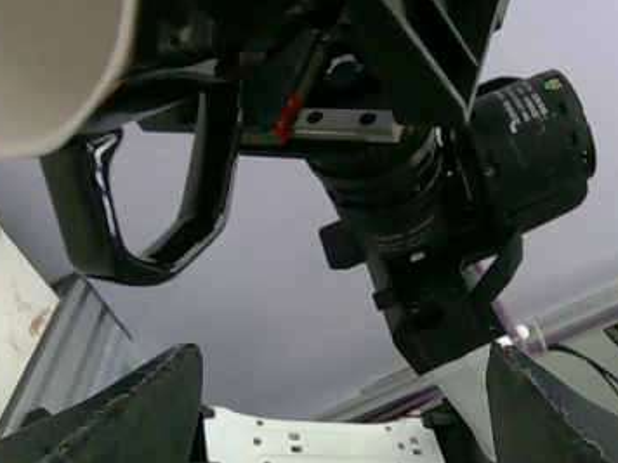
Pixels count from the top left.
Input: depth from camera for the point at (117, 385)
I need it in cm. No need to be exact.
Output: 12
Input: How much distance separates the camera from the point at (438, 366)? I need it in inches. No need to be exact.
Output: 14
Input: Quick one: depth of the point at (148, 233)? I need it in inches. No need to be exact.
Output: 28
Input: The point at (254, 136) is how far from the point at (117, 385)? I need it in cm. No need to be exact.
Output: 13
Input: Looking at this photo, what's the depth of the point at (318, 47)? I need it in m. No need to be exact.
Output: 0.26
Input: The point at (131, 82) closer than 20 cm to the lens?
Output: yes
